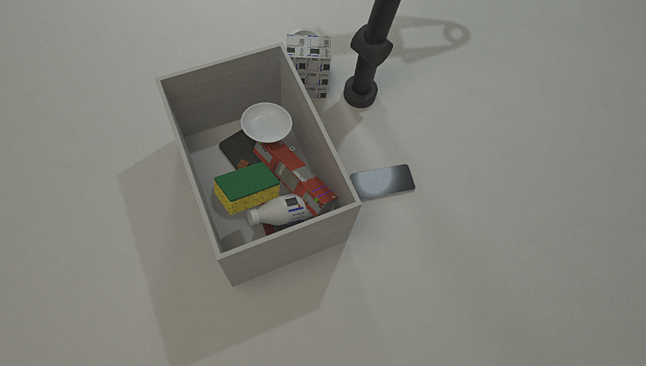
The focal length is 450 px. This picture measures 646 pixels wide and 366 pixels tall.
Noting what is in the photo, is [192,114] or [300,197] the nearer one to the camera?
[300,197]

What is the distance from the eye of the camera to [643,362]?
92.2 cm

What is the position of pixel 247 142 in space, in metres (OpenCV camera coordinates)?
(-0.177, -0.093, 1.050)

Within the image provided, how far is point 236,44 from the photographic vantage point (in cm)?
117.8

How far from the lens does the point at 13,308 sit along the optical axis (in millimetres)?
879

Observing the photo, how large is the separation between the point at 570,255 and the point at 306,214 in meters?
0.610

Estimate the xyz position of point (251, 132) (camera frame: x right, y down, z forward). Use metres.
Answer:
(-0.142, -0.100, 0.888)

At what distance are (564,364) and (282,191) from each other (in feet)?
2.240

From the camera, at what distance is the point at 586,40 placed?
127.1 cm

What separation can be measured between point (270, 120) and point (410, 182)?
358mm

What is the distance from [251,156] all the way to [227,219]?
156 mm

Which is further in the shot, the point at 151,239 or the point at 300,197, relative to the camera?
the point at 151,239

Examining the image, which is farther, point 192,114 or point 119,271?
point 192,114

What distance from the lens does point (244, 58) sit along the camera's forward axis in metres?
0.899

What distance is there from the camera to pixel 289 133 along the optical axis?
1.078 meters

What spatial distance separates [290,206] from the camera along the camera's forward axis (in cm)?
84.5

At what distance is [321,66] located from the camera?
3.328ft
